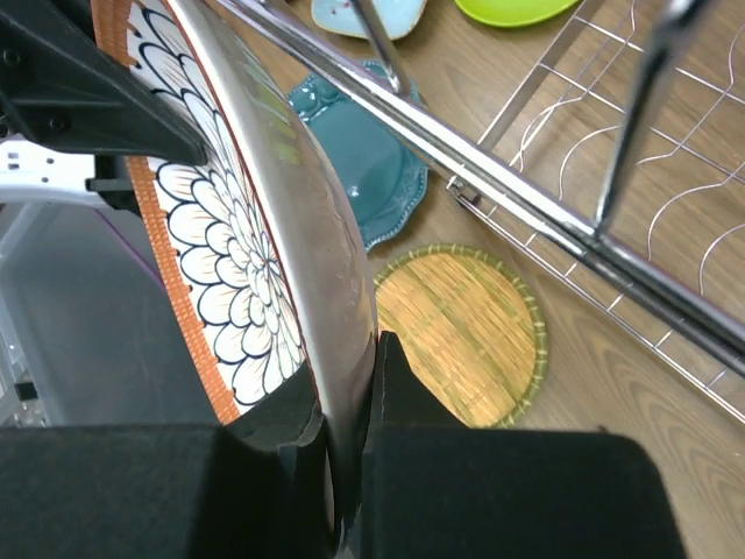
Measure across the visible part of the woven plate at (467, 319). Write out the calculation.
Real size: about 16.5 cm
Opposite edges: (400, 258), (534, 393)
Size in pixels = sqrt((534 - 400)^2 + (393 - 258)^2) = 190 px
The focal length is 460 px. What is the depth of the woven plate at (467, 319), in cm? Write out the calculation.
Distance from the camera = focal length * real size / size in pixels = 460 * 16.5 / 190 = 39.9 cm
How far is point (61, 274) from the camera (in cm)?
70.5
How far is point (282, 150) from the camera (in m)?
0.089
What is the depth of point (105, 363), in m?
0.646
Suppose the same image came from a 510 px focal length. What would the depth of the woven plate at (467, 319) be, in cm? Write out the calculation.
Distance from the camera = focal length * real size / size in pixels = 510 * 16.5 / 190 = 44.3 cm
